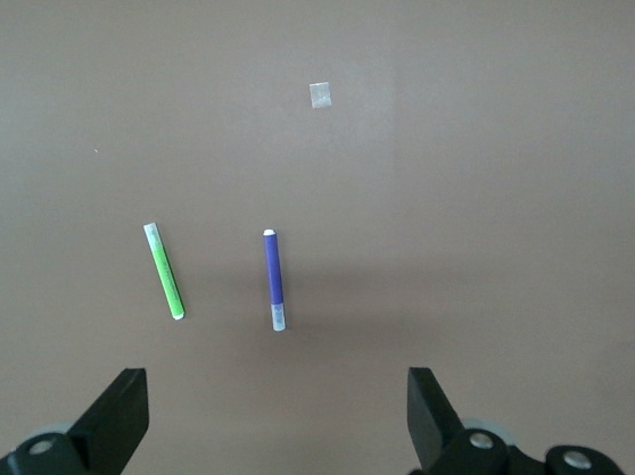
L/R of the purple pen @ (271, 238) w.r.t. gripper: left
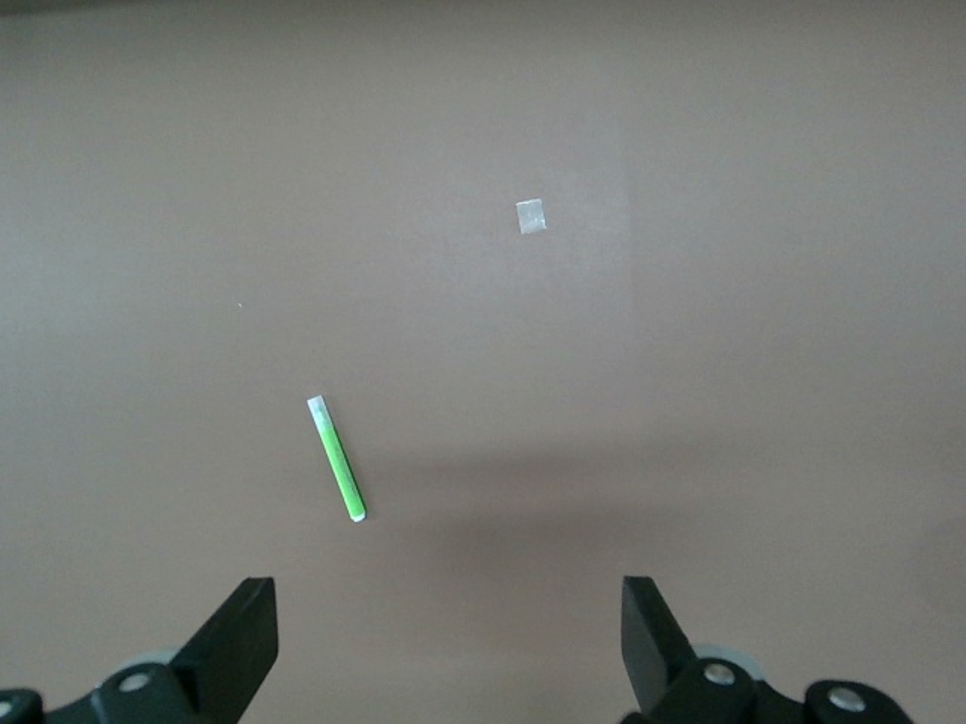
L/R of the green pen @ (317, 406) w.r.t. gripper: left
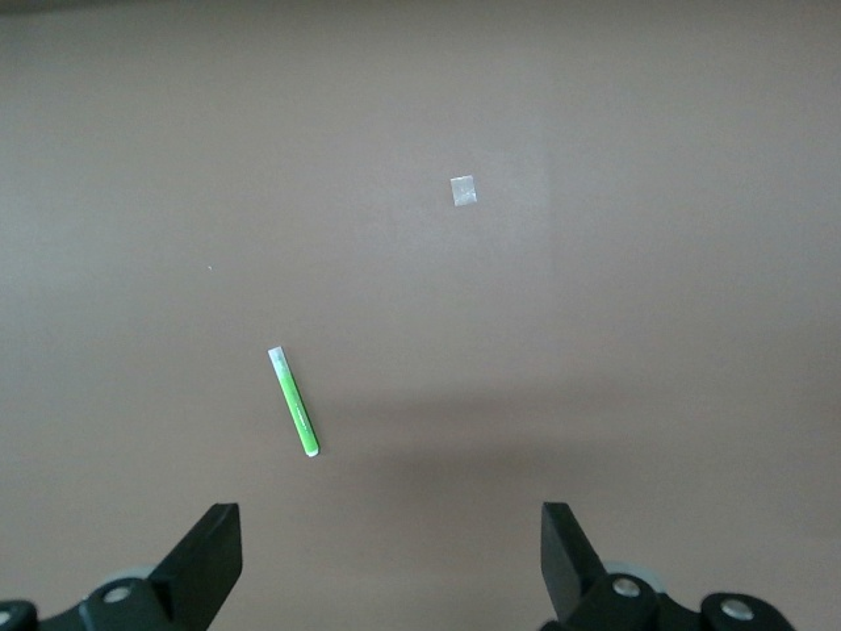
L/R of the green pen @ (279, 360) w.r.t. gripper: left
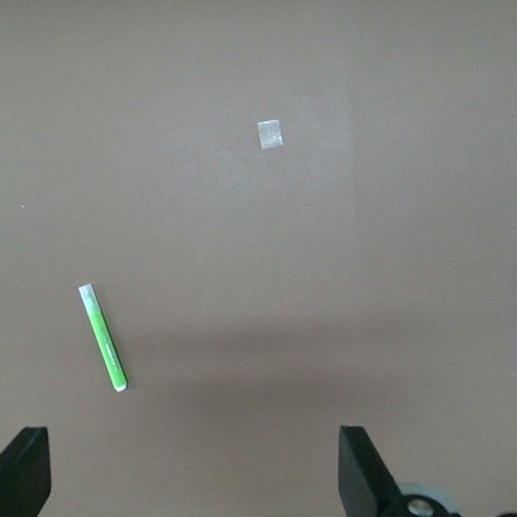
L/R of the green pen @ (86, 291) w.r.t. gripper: left
